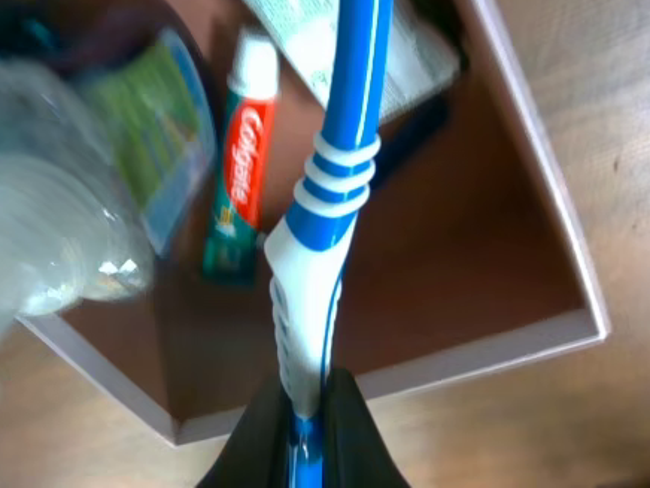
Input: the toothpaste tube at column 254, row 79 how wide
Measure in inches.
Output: 0.7
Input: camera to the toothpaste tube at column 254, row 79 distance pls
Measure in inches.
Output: 7.7
